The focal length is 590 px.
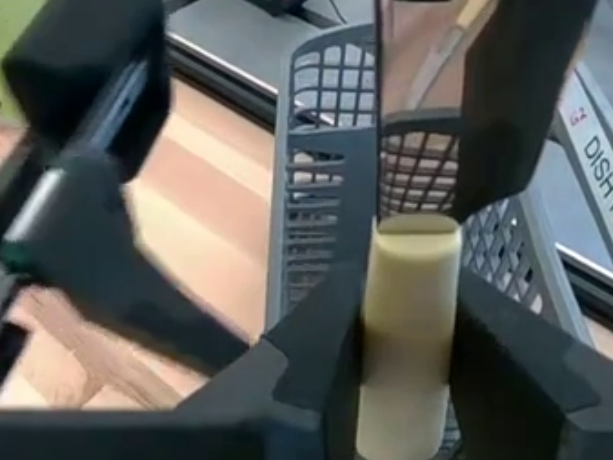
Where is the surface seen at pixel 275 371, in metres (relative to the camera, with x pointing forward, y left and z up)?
(0.067, 0.003, -0.016)

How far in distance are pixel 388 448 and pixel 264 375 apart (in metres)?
0.04

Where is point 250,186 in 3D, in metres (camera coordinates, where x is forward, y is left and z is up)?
(0.413, 0.038, 0.031)

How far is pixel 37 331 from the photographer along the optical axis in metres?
0.34

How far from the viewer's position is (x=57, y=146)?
0.516 feet

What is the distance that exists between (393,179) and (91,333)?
29.9 centimetres

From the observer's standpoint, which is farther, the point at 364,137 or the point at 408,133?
the point at 364,137

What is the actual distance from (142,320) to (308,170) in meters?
0.14

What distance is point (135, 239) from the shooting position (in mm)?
147

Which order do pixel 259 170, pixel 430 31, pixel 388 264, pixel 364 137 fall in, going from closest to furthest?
pixel 430 31 → pixel 388 264 → pixel 364 137 → pixel 259 170

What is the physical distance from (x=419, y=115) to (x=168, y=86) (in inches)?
5.63

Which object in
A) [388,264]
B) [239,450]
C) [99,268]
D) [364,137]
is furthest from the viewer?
[364,137]

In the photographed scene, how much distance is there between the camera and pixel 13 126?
435 millimetres

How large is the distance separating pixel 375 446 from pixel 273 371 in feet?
0.13

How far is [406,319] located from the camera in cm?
8.5

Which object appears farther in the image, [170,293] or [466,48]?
[170,293]

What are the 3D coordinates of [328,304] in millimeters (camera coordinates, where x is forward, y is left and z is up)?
(86, -3, -11)

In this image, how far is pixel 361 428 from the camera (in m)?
0.10

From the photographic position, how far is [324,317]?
0.08 m

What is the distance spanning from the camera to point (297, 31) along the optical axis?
1.77 meters

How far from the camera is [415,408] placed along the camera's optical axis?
0.09 meters

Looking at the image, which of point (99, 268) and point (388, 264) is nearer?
point (388, 264)

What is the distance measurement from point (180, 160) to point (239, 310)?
13.1cm
